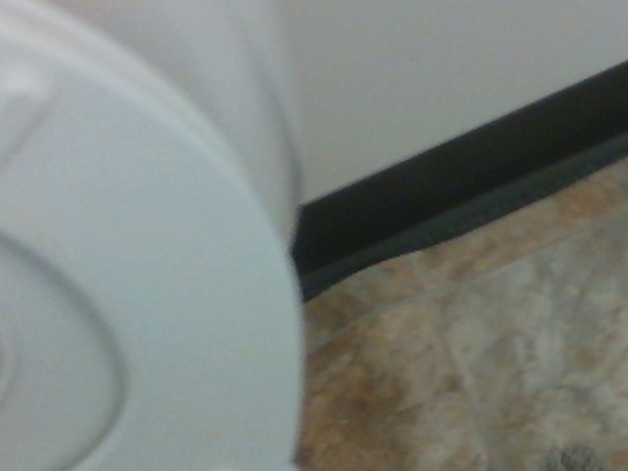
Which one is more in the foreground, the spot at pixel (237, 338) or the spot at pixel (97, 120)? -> the spot at pixel (97, 120)
